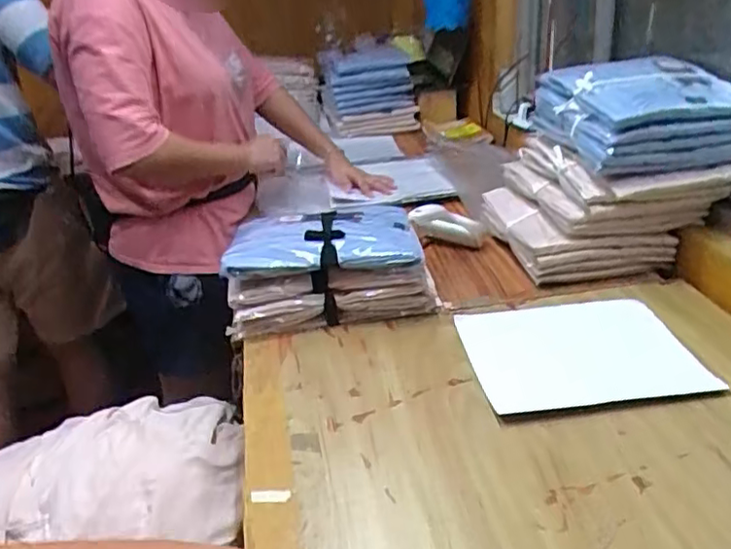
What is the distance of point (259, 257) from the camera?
77.6cm

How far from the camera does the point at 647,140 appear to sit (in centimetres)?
80.2

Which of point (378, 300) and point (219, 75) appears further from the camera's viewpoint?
point (219, 75)

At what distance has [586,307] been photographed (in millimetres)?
804

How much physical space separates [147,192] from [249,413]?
21.49 inches

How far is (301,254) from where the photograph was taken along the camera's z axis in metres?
0.78

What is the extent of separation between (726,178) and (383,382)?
54.8 cm

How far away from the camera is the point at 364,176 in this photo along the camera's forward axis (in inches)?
49.46

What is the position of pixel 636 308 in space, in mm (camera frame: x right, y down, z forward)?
(347, 43, 784)

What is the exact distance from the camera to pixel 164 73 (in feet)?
3.58

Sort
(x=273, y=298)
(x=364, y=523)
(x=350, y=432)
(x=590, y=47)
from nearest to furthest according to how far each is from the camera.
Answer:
(x=364, y=523)
(x=350, y=432)
(x=273, y=298)
(x=590, y=47)

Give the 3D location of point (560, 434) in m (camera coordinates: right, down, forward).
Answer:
(0.193, 0.158, 0.608)

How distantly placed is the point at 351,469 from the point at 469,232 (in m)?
0.54

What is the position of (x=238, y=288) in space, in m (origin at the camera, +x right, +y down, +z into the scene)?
(-0.158, 0.018, 0.786)

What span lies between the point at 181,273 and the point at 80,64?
1.214 feet

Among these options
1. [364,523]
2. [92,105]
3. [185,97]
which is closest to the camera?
[364,523]

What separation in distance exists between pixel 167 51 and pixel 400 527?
2.722ft

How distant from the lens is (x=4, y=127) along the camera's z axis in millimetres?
1305

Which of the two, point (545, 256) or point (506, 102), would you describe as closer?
point (545, 256)

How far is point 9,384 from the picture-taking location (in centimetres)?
173.1

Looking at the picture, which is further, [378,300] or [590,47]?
[590,47]

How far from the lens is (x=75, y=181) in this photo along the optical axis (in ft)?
4.36

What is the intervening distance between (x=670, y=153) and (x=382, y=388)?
506mm
